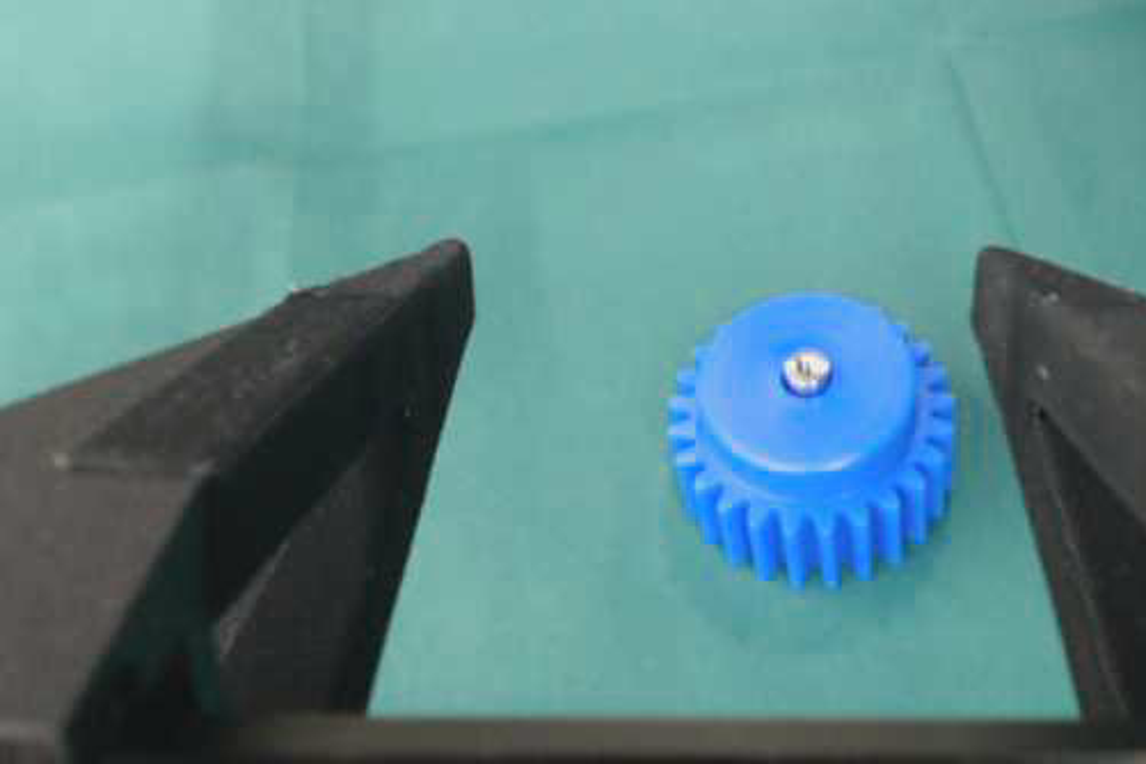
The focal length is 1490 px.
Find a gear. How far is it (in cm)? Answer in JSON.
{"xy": [810, 431], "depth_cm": 38.8}
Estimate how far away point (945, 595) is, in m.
0.402
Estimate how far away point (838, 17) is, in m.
0.559
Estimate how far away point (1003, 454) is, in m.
0.429
